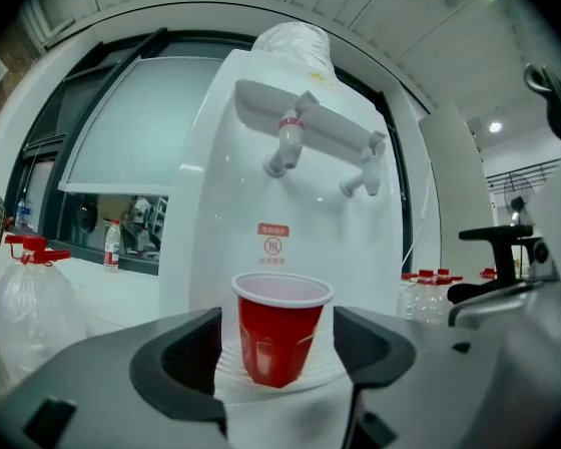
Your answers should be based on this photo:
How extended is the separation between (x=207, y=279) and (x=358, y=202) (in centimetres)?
21.6

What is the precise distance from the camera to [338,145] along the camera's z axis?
8.55 inches

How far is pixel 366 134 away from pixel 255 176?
0.616ft

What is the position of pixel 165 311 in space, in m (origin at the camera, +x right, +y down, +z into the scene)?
(-0.087, 0.065, 0.088)

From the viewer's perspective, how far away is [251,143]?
0.17 m

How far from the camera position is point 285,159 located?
12.7 centimetres

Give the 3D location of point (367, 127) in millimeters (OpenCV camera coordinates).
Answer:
(134, -152, 198)

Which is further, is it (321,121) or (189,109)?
(189,109)

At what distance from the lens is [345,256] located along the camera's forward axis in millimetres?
187

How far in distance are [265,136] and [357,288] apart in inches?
9.20

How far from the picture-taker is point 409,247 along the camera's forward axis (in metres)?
1.06

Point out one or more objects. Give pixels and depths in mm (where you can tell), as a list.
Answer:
- cup [279, 328]
- red tap [289, 147]: 124 mm

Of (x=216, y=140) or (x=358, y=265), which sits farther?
(x=358, y=265)

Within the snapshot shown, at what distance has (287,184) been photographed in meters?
0.17

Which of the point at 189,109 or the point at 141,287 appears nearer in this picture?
the point at 141,287

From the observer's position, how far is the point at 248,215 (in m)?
0.15

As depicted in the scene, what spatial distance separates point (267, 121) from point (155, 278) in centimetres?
72.2

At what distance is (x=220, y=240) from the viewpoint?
0.453ft
